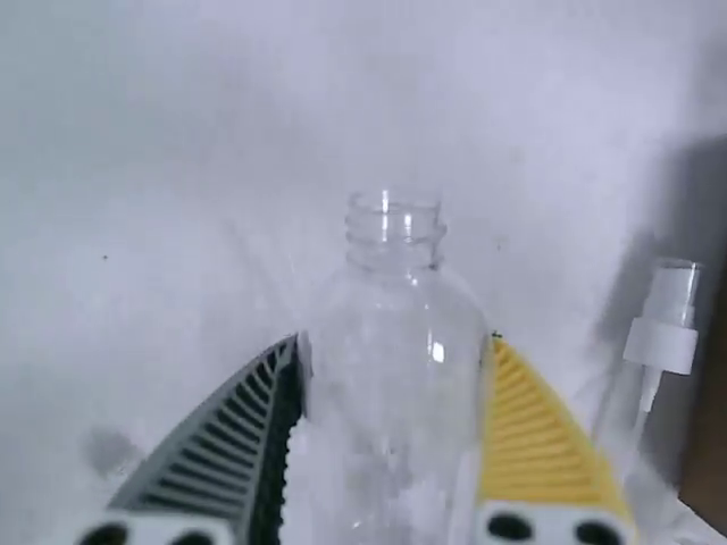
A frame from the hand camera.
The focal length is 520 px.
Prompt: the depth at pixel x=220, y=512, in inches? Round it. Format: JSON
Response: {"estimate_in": 3}

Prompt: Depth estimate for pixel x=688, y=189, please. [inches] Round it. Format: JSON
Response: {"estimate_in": 8}

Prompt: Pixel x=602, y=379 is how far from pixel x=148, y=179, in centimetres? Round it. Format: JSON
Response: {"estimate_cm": 19}

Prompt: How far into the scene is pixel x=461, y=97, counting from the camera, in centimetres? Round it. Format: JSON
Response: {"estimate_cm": 19}

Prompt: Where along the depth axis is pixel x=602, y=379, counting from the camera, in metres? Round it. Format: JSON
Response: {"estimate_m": 0.20}

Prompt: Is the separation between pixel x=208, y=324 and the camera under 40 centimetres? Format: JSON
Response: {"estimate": true}

